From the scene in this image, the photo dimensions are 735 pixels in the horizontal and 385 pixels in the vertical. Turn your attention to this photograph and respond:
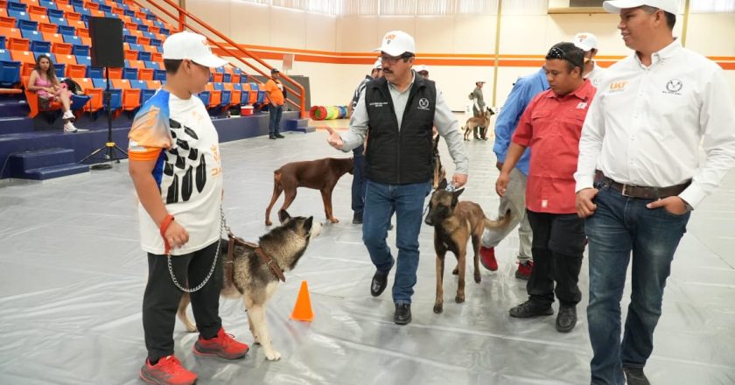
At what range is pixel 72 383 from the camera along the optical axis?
9.11 ft

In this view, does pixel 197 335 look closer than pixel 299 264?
Yes

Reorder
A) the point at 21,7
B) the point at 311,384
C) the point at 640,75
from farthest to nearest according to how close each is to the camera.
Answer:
the point at 21,7 → the point at 311,384 → the point at 640,75

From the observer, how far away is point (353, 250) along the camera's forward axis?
521cm

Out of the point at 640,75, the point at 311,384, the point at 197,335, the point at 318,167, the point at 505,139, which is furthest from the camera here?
the point at 318,167

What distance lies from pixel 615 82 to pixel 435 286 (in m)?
2.43

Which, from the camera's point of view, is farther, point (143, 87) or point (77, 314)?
point (143, 87)

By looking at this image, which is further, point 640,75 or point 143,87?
point 143,87

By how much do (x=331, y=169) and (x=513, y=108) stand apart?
252 cm

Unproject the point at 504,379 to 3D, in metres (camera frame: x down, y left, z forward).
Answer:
(1.02, -0.75, 2.93)

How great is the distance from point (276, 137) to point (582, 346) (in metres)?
12.7

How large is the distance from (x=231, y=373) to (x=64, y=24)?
40.0ft

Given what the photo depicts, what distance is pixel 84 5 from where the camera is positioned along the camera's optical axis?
13.7m

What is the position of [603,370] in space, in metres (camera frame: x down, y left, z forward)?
(0.87, -1.15, 2.60)

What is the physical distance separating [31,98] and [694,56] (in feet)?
32.3

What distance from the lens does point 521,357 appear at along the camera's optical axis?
3.19m

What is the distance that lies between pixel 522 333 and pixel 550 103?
152 cm

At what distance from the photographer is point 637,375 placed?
2.76 metres

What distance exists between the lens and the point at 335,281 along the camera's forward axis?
4406 mm

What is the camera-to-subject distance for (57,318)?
11.6ft

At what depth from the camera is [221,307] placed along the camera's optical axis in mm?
3799

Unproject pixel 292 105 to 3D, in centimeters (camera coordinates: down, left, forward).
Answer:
(-326, 280, 1995)

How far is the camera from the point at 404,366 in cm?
305
